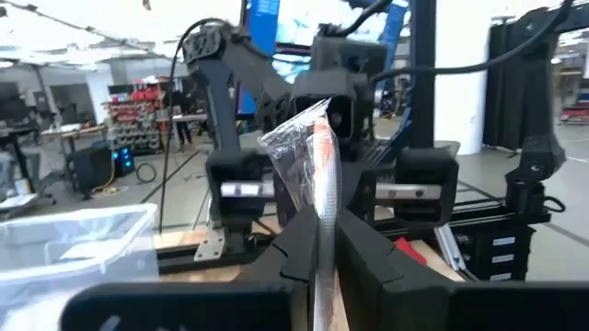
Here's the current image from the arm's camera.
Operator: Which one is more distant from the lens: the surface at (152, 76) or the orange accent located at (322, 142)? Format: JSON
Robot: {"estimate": "surface at (152, 76)"}
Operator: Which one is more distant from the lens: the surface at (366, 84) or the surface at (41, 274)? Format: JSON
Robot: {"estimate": "surface at (41, 274)"}
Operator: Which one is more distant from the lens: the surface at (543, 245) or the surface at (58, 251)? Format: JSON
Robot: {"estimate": "surface at (543, 245)"}
